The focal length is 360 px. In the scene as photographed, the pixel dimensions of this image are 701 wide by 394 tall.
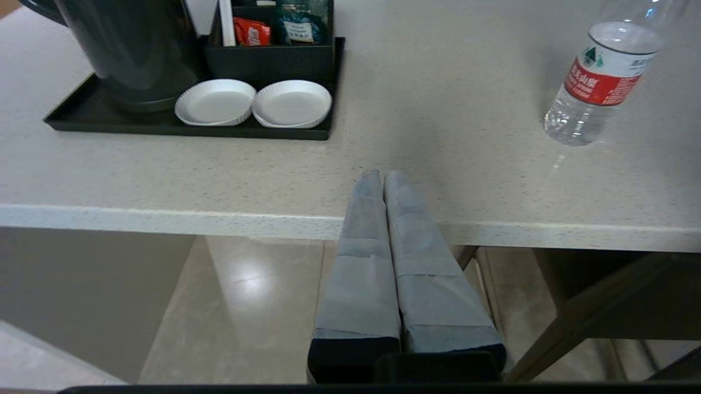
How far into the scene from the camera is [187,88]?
47.1 cm

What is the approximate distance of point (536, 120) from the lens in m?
0.456

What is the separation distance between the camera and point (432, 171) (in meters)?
0.399

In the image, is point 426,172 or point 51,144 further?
point 51,144

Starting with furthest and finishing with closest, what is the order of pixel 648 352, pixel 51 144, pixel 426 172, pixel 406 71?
1. pixel 648 352
2. pixel 406 71
3. pixel 51 144
4. pixel 426 172

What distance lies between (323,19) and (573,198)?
38.3 centimetres

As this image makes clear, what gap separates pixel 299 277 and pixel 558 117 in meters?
1.004

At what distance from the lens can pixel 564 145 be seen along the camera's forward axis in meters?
0.424

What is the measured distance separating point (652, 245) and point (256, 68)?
0.511 metres

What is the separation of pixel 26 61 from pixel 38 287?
44.6 centimetres

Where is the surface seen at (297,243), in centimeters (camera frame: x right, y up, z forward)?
(-19.2, -14.6, 133.9)

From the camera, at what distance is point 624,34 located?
0.324 m

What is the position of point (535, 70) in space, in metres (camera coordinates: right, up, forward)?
(0.284, 0.204, 0.533)

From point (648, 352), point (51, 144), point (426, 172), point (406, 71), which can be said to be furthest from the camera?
point (648, 352)

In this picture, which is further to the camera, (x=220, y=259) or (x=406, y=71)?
(x=220, y=259)

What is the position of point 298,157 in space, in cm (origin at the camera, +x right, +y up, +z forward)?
(-5.9, 5.5, 41.6)

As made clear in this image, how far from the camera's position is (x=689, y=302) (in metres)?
0.472

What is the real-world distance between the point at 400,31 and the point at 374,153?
326 millimetres

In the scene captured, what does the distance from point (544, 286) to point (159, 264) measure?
127.8cm

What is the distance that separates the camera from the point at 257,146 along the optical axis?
1.404ft

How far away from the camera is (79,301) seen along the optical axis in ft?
2.726

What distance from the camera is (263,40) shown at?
1.581 ft

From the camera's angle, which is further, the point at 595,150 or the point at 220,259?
the point at 220,259
